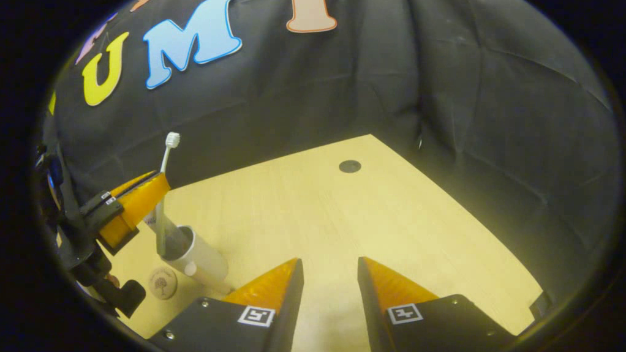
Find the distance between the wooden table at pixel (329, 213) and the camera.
From the lens, the wooden table at pixel (329, 213) is about 14.5 in away.

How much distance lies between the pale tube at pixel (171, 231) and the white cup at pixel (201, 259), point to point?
The vector from the pale tube at pixel (171, 231) to the white cup at pixel (201, 259) has a length of 2.5 in.

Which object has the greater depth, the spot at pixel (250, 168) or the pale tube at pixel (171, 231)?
For the spot at pixel (250, 168) versus the pale tube at pixel (171, 231), the deeper object is the spot at pixel (250, 168).

